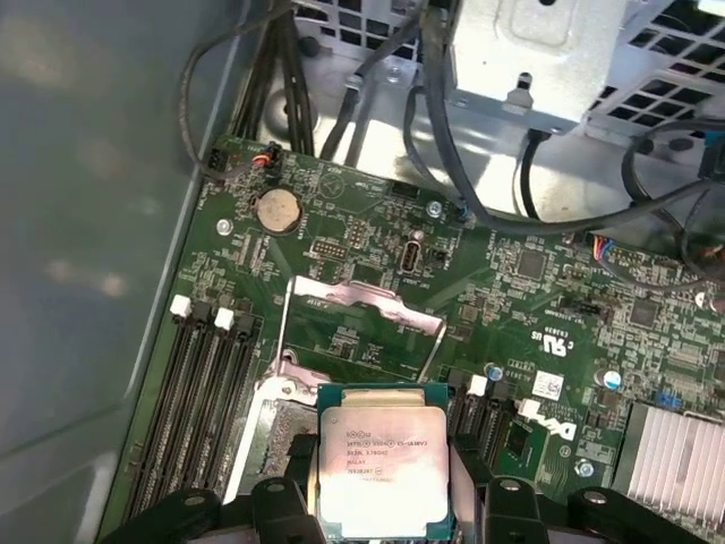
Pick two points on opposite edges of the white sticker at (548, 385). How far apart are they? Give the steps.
True span ≈ 1.3 cm
Edge pixels: (535, 382), (561, 389)
Apparent span = √((561 − 535)² + (389 − 382)²) = 27 px
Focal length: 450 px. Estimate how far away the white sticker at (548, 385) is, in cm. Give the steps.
Distance = focal length × true span ÷ apparent span = 450 × 1.3 ÷ 27 = 21.7 cm
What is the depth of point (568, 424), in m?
0.210
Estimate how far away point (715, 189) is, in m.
0.225
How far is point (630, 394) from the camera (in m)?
0.211
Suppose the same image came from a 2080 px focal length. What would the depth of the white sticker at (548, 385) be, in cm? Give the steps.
Distance = focal length × true span ÷ apparent span = 2080 × 1.3 ÷ 27 = 100.1 cm
